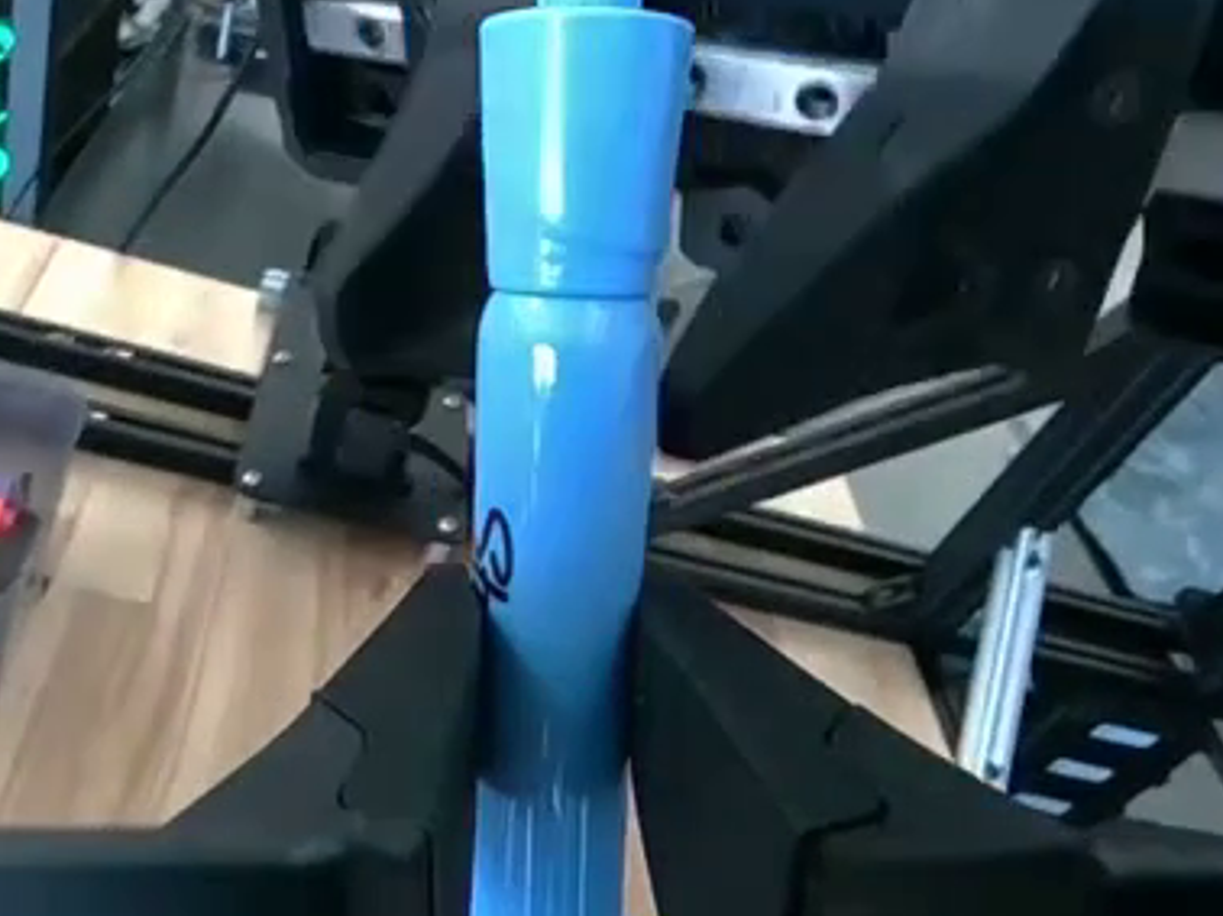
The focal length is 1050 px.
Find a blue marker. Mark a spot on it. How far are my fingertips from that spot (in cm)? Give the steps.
Where the fingertips would meet: at (568, 628), depth ≈ 11.0 cm
Blue marker: at (587, 59), depth ≈ 8.6 cm
Ahead = object depth - fingertip depth = 8.6 - 11.0 = -2.4 cm
Right of the fingertips ≈ -0.1 cm
Down from the fingertips ≈ -5.1 cm
Total distance = √(ahead² + right² + down²) = √((-2.4)² + (-0.1)² + (-5.1)²) = 5.6 cm
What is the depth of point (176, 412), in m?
0.58
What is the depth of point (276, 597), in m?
0.53
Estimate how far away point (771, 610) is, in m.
0.64
